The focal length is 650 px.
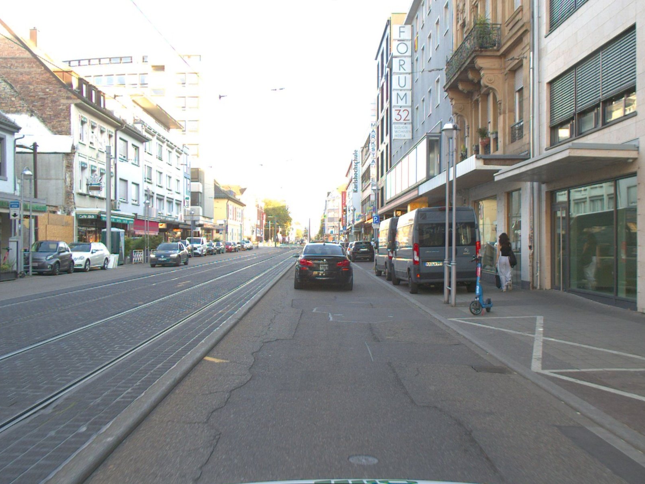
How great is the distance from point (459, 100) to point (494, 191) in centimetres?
574

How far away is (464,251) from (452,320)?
6025 millimetres

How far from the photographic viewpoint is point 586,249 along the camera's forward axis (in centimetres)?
1935

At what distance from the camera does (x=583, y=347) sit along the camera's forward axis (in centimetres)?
974

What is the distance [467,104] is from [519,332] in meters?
18.6

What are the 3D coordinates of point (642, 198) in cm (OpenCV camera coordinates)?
(673, -88, 1360)

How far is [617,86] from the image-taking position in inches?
588

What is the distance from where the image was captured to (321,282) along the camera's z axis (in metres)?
19.8

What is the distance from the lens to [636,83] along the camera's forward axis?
14.0 m

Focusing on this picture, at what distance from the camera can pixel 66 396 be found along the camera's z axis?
6267mm

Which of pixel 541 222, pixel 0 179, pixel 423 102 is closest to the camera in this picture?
pixel 541 222

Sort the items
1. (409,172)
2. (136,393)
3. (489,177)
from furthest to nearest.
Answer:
(409,172) → (489,177) → (136,393)

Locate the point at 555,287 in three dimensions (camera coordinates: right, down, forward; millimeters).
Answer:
(6834, 1273, 18974)

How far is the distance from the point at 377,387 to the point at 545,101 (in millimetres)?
14613

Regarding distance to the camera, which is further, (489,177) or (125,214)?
(125,214)

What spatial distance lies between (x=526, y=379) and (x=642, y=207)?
7549mm

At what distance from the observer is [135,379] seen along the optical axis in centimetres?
693

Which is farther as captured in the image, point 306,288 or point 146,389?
point 306,288

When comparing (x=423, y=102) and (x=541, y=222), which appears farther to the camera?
(x=423, y=102)

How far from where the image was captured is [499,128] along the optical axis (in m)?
23.7

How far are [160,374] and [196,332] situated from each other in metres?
3.52

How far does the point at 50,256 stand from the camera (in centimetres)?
3022

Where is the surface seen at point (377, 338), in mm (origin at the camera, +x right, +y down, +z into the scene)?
(922, 1527, 10856)
